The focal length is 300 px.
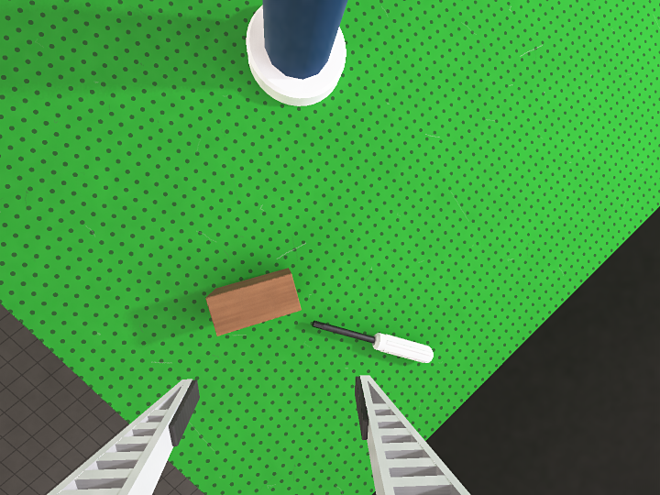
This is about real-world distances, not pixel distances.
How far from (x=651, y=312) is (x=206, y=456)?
76.1 cm

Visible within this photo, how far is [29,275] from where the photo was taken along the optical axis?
0.838ft

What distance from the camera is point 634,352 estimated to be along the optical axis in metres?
0.521

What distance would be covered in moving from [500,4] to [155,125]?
37.9 cm

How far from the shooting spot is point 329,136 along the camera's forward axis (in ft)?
0.980

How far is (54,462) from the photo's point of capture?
0.818m

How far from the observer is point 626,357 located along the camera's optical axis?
1.714 ft

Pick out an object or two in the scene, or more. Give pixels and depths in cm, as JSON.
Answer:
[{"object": "block", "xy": [253, 302], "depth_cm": 24.6}, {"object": "screwdriver", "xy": [385, 343], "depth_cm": 30.0}]

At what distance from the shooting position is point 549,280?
13.93 inches

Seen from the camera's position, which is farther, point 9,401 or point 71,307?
point 9,401

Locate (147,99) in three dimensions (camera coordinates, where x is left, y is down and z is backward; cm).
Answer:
(16.1, -13.1, -26.7)

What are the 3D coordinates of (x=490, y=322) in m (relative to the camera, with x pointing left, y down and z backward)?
(-0.181, 0.084, -0.341)

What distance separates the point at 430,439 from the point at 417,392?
424mm

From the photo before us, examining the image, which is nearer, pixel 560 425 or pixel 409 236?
pixel 409 236

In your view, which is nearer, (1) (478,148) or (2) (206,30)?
(2) (206,30)

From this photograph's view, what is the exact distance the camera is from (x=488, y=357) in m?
0.342

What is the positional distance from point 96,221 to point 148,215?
0.042 m

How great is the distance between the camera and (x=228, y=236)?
0.284 metres
